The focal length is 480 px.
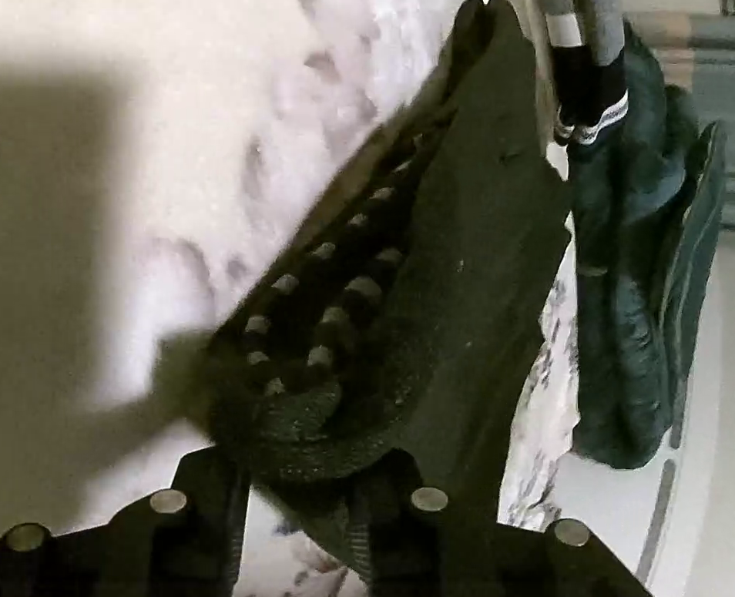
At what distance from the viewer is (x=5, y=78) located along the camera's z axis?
0.072 m

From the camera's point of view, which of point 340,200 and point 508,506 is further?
point 508,506

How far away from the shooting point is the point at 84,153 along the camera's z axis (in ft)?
0.308

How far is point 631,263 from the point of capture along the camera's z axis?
2.348 feet

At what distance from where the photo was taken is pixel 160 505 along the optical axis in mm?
73

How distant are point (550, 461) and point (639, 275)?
1.439ft

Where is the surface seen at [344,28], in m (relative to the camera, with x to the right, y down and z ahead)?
(-0.006, -0.113, 0.175)

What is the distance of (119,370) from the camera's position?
0.110 metres

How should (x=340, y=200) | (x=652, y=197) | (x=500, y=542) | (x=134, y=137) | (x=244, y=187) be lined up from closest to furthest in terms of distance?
(x=500, y=542) < (x=134, y=137) < (x=244, y=187) < (x=340, y=200) < (x=652, y=197)

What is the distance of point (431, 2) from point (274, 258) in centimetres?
19.9

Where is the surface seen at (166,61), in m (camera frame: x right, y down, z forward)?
(-0.053, -0.066, 0.109)

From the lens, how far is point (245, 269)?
0.147 metres

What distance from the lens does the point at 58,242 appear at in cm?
9.1

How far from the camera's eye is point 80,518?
0.102 m

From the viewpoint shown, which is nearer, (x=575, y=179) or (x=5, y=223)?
(x=5, y=223)

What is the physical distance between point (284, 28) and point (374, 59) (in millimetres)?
63

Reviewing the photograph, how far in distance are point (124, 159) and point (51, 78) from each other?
0.029 metres

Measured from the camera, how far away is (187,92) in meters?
0.118

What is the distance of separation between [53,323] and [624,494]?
133.1cm

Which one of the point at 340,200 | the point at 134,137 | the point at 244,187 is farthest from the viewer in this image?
the point at 340,200

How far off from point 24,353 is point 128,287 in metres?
0.033

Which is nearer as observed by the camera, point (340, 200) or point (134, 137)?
point (134, 137)

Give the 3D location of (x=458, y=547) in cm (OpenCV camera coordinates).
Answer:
(1.5, 3.8, 6.5)
